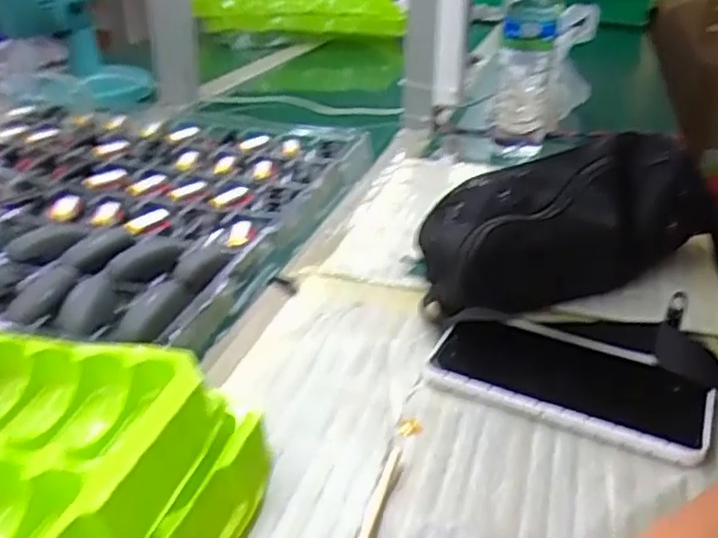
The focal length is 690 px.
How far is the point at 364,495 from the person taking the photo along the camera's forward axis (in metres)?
0.354

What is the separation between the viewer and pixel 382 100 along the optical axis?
3.098 feet

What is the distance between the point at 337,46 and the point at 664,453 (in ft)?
3.673

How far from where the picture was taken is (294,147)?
758mm

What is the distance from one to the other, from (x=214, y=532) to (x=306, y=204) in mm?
360

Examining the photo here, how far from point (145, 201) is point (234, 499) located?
36.5cm

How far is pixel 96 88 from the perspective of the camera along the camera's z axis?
893 millimetres

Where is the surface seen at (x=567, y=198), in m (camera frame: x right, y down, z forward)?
(0.155, -0.053, 0.507)

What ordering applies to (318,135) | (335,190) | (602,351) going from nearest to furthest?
(602,351), (335,190), (318,135)

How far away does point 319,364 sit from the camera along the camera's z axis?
1.463 ft

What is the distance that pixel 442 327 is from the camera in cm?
47.4

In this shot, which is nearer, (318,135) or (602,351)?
(602,351)

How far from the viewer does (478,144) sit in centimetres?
80.7

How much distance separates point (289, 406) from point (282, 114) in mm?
662

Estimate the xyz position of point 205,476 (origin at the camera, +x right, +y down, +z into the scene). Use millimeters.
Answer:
(-71, 97, 324)

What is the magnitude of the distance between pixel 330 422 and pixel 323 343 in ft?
0.239

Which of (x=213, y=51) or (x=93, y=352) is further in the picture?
(x=213, y=51)

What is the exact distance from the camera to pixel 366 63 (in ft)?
4.474

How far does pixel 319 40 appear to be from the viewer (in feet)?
4.337

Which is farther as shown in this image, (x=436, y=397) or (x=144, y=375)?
(x=436, y=397)

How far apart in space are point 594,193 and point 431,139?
34.3 centimetres

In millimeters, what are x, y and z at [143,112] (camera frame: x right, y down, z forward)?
(-263, -192, 855)

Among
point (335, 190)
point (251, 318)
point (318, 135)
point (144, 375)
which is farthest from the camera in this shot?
point (318, 135)
